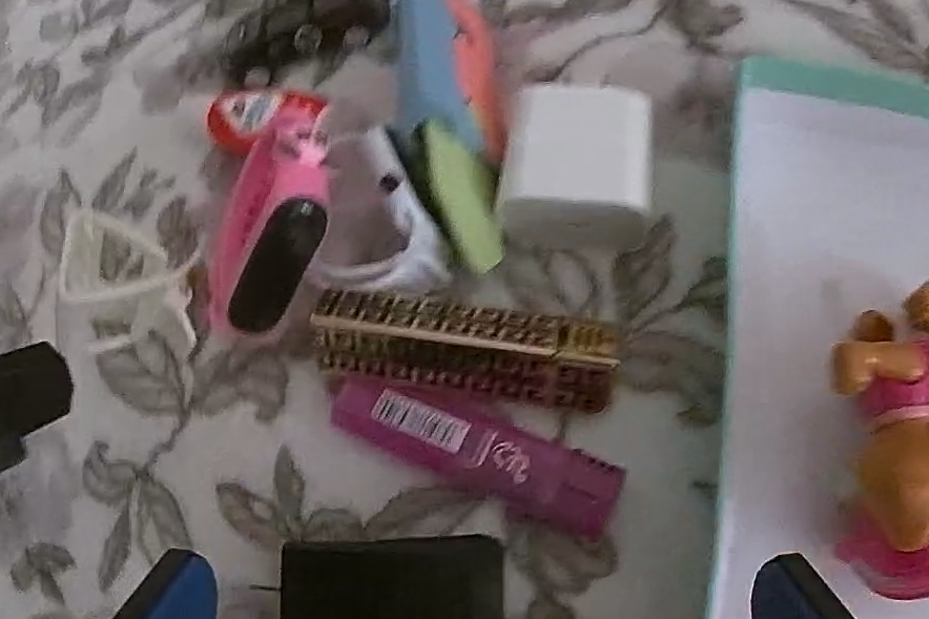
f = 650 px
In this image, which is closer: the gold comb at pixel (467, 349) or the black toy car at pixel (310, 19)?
gold comb
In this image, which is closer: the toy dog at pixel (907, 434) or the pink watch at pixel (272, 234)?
toy dog
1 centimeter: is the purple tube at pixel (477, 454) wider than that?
yes
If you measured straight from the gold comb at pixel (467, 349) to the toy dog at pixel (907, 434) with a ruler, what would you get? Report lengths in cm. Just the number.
10.9
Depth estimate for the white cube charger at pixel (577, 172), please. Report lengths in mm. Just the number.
166
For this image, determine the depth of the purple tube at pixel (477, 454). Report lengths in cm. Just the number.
16.3
